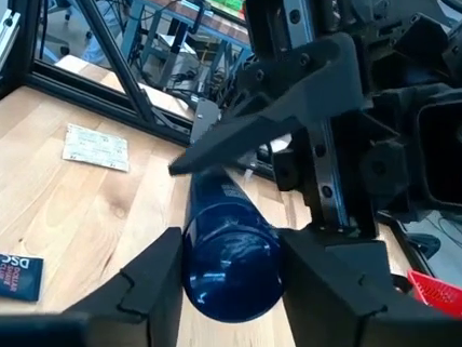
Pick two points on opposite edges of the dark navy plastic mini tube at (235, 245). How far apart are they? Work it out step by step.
Actual span ≈ 2.5 cm
Endpoints: (184, 245), (280, 245)
Span in the image = 280 − 184 = 96 px
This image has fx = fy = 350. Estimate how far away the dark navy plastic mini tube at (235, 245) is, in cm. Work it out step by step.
Depth = focal length × actual span / span in the image = 350 × 2.5 / 96 = 9.1 cm
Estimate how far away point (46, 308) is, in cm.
30.4
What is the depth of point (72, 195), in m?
0.421
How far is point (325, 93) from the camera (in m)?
0.134
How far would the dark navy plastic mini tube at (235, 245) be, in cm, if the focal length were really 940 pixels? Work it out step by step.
Depth = focal length × actual span / span in the image = 940 × 2.5 / 96 = 24.5 cm
